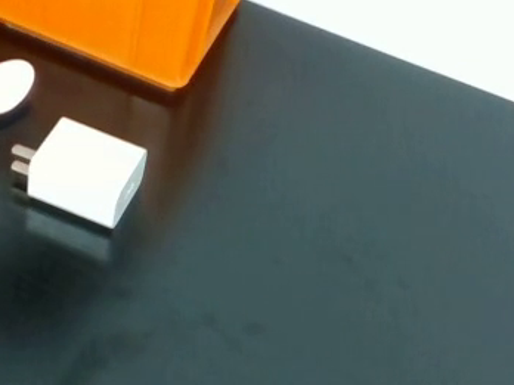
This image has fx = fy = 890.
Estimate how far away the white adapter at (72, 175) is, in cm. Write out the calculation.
Physical span: about 5.0 cm
Edge pixels: (60, 208), (91, 129)
Apparent span = sqrt((91 - 60)^2 + (208 - 129)^2) = 85 px
Distance from the camera = focal length * physical span / apparent span = 890 * 5.0 / 85 = 52.4 cm
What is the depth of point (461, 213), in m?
0.587
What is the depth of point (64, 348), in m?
0.455
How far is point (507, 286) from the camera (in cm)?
55.1
